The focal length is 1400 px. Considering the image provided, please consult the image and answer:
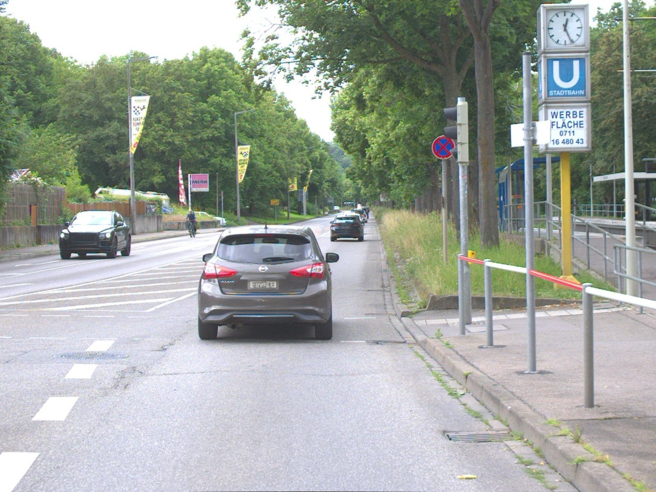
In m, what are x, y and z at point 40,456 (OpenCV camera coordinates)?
(-1.92, 1.40, 9.33)

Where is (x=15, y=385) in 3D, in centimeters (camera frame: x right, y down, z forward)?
(-298, 132, 1334)

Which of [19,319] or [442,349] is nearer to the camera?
[442,349]

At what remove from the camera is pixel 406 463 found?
9.25m

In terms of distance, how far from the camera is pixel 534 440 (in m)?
10.1

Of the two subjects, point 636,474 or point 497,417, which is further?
point 497,417

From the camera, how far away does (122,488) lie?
8288 mm

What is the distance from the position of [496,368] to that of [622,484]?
6249mm

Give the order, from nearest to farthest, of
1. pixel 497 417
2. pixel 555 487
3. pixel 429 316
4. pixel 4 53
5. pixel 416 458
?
pixel 555 487 < pixel 416 458 < pixel 497 417 < pixel 429 316 < pixel 4 53

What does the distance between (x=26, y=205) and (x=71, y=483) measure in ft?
177

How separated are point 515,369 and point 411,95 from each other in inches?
1441

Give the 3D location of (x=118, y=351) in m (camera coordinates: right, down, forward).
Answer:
(-2.56, 1.28, 17.15)

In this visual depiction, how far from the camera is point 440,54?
42835 millimetres

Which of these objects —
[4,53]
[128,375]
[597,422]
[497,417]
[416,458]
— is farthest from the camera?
[4,53]

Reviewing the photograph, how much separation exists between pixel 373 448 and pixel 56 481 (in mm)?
2401

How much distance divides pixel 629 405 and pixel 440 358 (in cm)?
562

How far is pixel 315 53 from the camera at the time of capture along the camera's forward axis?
37209 mm

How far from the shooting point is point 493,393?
1233 cm

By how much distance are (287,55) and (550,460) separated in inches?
1139

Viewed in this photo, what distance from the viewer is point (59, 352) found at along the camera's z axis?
55.5 feet

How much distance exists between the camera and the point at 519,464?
9173mm

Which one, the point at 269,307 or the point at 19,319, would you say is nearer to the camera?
the point at 269,307

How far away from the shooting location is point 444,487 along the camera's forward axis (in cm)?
845
